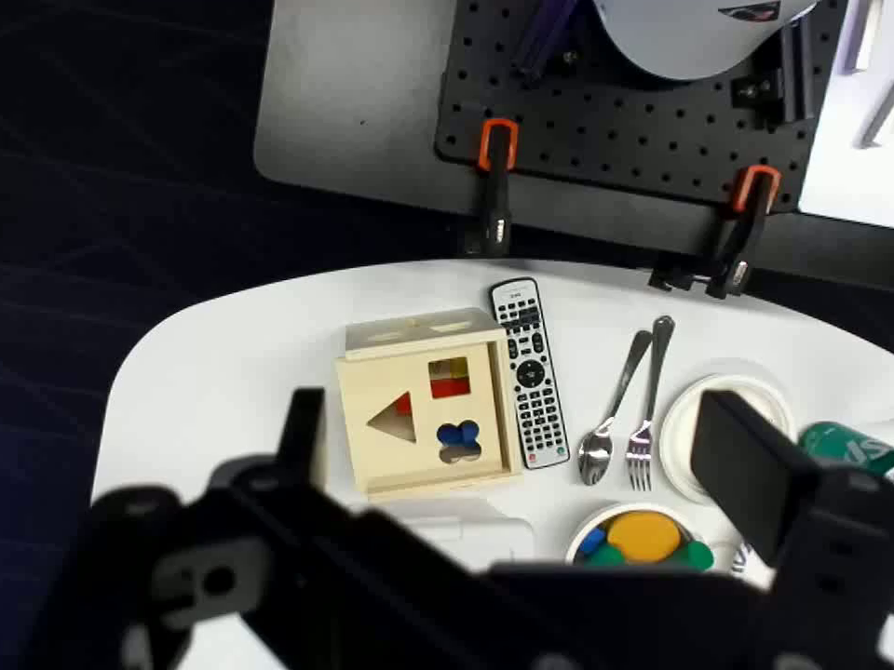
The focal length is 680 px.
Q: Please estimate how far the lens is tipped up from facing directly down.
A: 12 deg.
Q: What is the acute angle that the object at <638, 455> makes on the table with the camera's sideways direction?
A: 84 deg.
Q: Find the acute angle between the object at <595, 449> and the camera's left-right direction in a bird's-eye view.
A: 63 deg.
